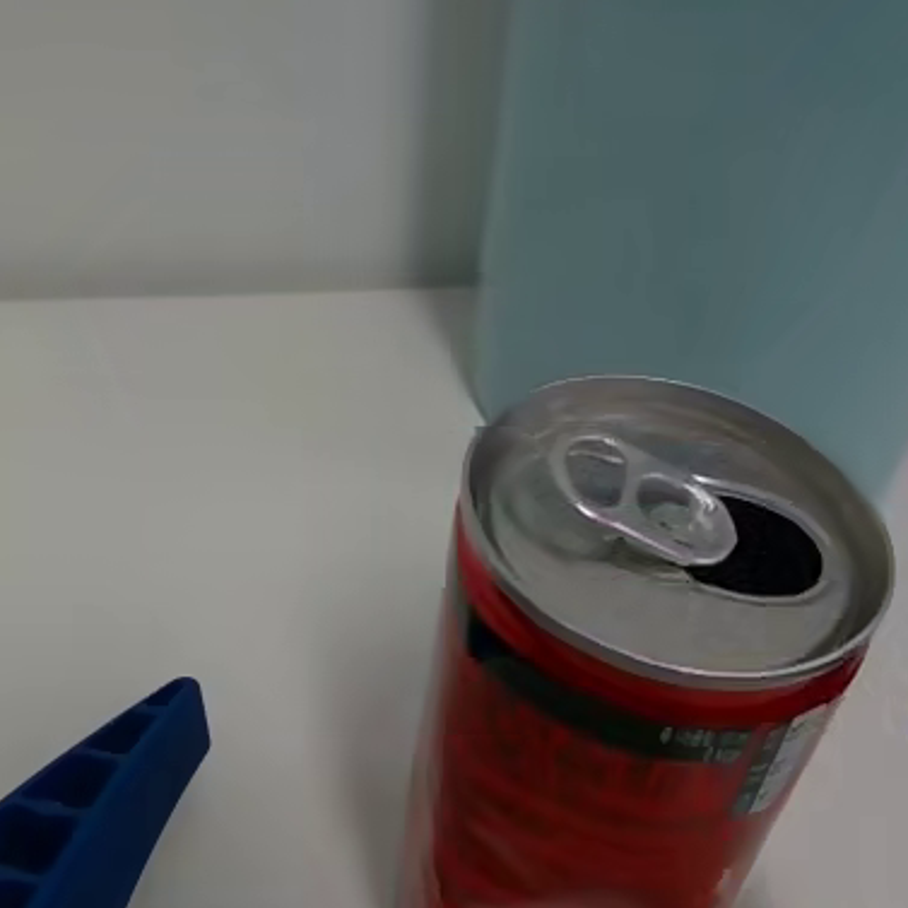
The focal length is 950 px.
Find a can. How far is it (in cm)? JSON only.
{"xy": [634, 637], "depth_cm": 9.7}
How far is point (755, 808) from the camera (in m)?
0.11
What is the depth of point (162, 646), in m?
0.21
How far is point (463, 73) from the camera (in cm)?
31.2
